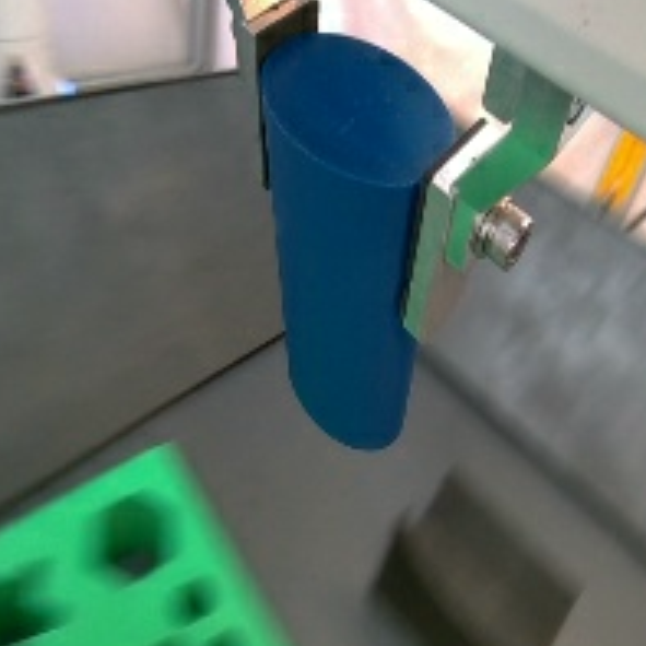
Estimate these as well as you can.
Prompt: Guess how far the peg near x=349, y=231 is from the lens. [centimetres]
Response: 12.1cm.

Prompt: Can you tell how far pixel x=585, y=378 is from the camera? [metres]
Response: 0.520m.

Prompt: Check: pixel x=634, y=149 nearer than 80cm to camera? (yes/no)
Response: Yes.

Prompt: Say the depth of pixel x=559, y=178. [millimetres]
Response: 640mm.

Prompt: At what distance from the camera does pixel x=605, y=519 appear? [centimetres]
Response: 49.0cm.

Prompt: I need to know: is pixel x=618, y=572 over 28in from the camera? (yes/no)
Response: No.

